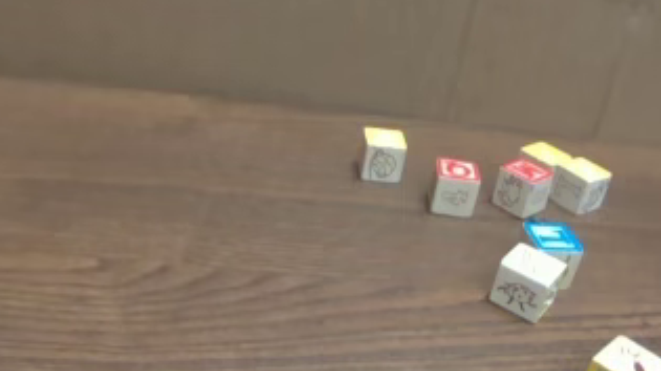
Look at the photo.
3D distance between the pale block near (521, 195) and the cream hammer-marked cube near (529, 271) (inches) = 5
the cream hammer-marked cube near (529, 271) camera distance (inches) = 15
